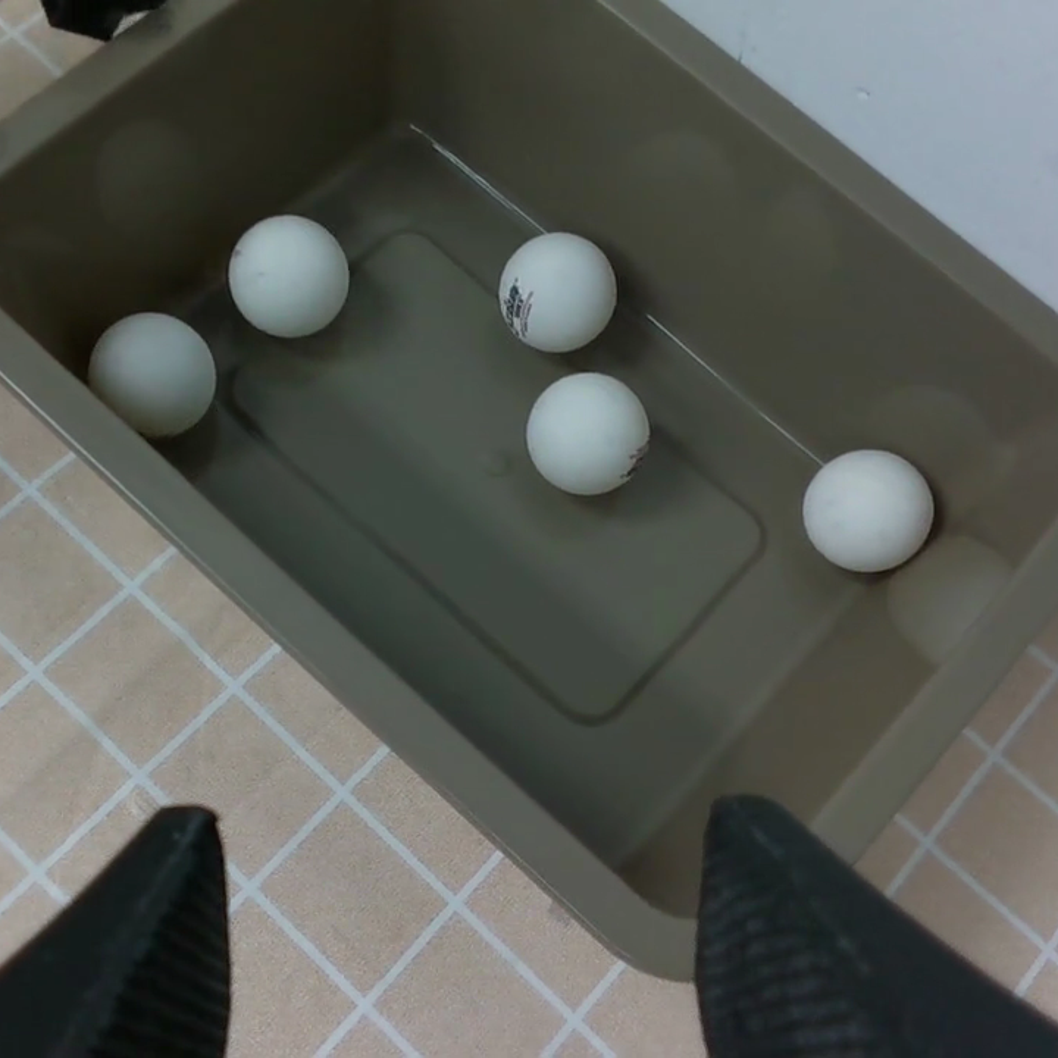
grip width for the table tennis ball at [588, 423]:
3.9 centimetres
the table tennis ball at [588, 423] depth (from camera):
42.8 centimetres
